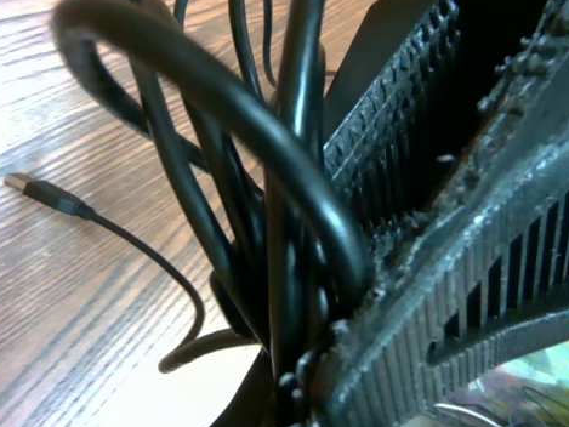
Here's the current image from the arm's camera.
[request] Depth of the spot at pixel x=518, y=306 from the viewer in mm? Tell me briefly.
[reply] 62 mm from the camera.
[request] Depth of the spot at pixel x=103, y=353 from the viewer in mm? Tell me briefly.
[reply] 264 mm from the camera.
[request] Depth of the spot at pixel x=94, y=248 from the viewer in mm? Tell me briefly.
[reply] 262 mm from the camera.
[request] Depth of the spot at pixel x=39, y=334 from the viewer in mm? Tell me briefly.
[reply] 243 mm from the camera.
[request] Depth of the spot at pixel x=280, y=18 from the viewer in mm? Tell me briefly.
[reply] 358 mm from the camera.
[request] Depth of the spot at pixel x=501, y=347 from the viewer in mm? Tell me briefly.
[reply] 62 mm from the camera.
